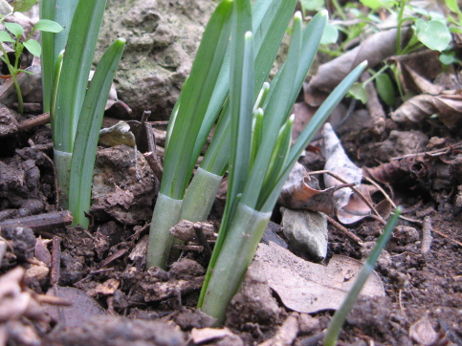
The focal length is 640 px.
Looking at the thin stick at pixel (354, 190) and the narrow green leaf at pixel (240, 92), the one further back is the thin stick.
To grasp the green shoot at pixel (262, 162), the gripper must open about nineteen millimetres.
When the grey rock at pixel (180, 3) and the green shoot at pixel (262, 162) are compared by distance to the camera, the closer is the green shoot.
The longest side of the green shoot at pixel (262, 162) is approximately one hundred two millimetres.
